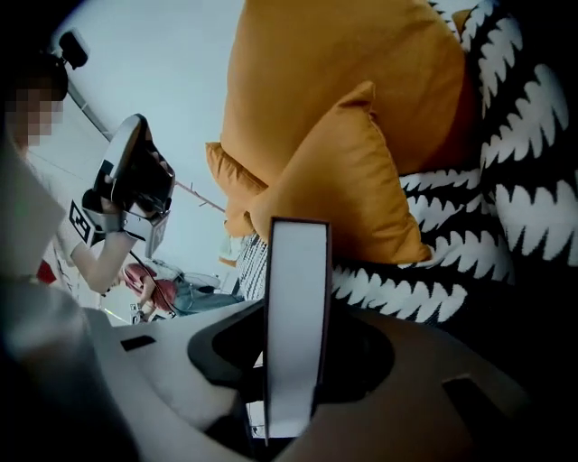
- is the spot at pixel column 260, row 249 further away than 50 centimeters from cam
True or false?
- True.
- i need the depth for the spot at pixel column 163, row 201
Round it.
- 17 centimeters.
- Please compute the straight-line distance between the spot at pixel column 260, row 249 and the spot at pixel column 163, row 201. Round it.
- 55 centimeters.
